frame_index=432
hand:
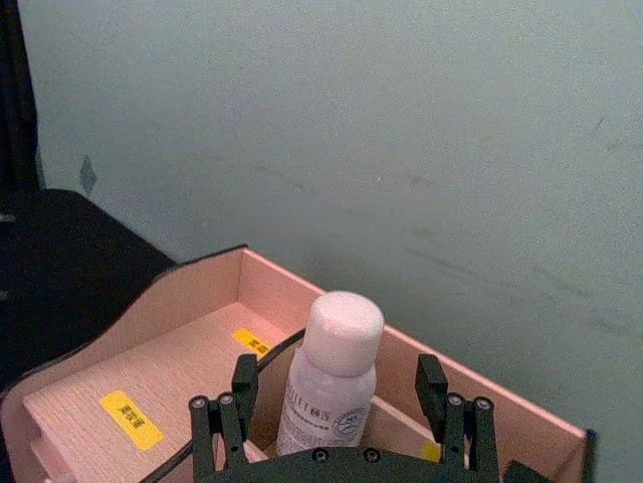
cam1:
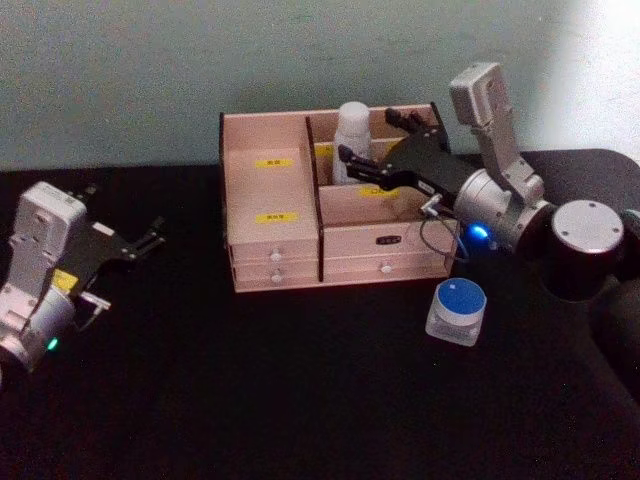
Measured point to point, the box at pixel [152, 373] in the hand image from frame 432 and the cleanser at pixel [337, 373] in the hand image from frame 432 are 15.5 cm apart.
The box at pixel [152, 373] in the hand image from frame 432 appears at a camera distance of 26.9 cm.
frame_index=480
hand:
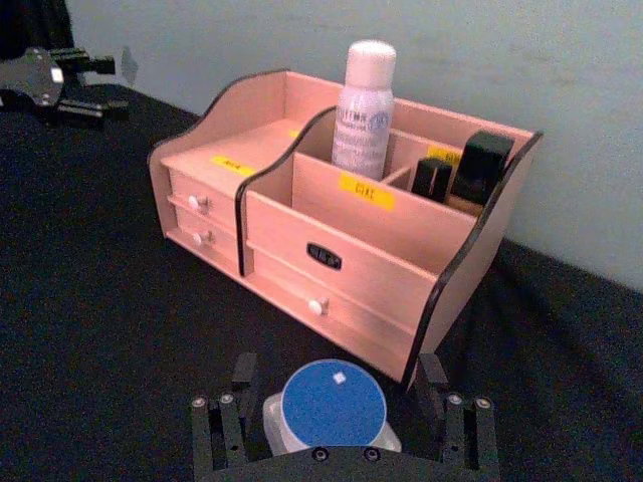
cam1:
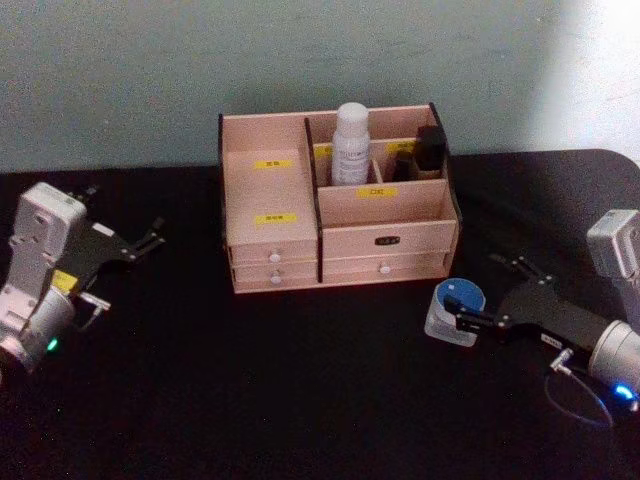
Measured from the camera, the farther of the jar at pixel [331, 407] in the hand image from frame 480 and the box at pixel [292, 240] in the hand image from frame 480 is the box.
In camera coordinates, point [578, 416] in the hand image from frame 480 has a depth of 26.1 cm.
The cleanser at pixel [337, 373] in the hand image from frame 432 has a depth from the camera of 17.8 cm.
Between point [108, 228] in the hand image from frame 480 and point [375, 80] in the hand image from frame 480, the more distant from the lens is point [108, 228] in the hand image from frame 480.
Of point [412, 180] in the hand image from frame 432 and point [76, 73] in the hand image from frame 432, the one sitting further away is point [76, 73] in the hand image from frame 432.
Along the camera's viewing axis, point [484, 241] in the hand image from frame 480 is 28.1 cm out.
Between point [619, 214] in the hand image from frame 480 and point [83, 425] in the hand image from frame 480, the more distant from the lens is point [619, 214] in the hand image from frame 480.
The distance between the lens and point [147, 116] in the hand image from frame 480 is 68.9 cm.
